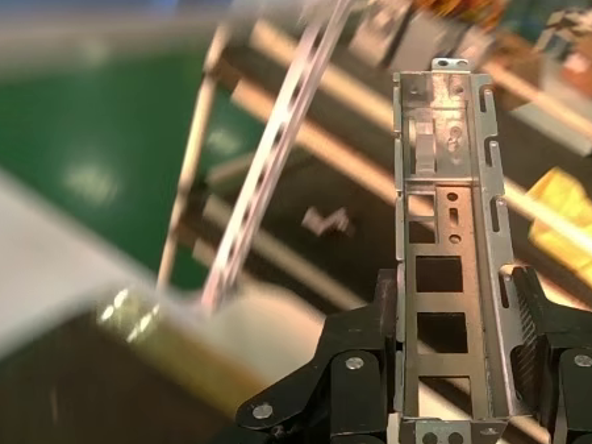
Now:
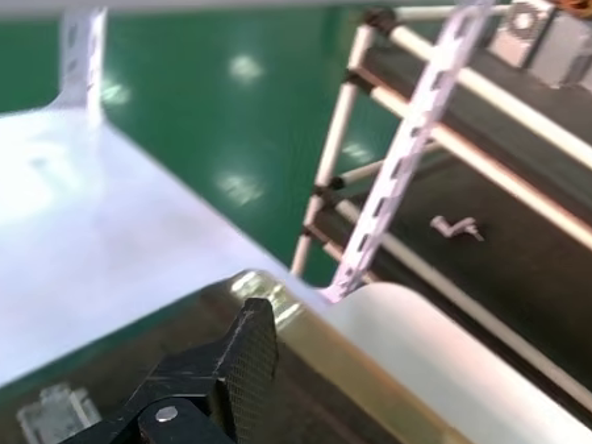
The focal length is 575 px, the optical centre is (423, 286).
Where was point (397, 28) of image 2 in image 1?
[257, 25]
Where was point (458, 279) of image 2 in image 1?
[333, 274]
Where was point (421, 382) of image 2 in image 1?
hidden
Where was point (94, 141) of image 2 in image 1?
out of view
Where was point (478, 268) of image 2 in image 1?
[352, 261]
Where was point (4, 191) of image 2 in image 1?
out of view
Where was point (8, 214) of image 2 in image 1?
out of view
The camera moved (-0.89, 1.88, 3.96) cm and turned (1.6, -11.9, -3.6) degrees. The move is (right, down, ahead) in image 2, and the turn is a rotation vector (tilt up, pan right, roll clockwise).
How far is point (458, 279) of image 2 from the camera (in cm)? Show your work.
Match in image 1: (333, 274)
Lens distortion: small
Without the rotation = (333, 274) rotated by (-1.6, 11.9, 3.6) degrees = (454, 288)
Shift in y = 288 - 279 = 9 px, too small to triangulate
Depth ~ 123.5 cm
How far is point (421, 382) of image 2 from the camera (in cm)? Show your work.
Match in image 1: hidden, so can't triangulate
Depth ~ 53.3 cm
